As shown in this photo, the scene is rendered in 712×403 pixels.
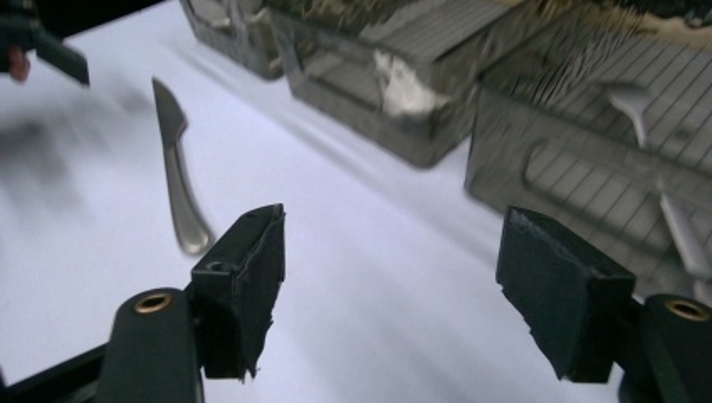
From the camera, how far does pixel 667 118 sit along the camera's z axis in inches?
9.44

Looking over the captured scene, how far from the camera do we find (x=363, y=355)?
0.167 meters

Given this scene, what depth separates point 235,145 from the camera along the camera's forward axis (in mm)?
279

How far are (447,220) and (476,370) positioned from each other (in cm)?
8.1

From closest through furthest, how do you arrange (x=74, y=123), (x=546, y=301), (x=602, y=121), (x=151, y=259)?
(x=546, y=301), (x=151, y=259), (x=602, y=121), (x=74, y=123)

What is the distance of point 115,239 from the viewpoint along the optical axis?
23.3 centimetres

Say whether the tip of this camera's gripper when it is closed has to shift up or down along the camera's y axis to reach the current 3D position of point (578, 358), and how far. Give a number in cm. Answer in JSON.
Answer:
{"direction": "down", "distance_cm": 2.4}

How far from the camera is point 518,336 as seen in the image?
163mm

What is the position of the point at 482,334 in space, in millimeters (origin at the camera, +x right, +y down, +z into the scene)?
(58, 61, 166)

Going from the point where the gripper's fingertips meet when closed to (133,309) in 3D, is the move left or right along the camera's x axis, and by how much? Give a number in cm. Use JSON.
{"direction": "left", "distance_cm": 4.8}

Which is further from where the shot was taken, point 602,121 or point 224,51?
point 224,51

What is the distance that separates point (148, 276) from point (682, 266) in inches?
10.14

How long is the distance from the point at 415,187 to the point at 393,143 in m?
0.034

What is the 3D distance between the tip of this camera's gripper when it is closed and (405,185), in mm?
121

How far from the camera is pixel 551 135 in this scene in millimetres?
152

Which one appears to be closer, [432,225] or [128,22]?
[432,225]

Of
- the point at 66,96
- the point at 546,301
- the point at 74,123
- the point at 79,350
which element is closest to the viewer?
the point at 546,301

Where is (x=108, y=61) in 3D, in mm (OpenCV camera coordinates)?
(-276, -157, 404)

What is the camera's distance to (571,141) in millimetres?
147

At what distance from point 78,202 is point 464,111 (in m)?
0.276

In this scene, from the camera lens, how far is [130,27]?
461 millimetres

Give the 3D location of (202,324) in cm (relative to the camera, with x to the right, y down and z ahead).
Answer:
(-2.9, 2.3, 6.8)

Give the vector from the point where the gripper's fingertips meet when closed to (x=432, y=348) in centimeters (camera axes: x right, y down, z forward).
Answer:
(2.6, 6.0, 5.3)

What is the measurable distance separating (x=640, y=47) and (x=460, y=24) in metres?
0.151

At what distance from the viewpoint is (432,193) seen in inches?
8.77

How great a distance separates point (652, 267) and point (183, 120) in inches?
12.77

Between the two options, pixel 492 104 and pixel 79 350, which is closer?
pixel 492 104
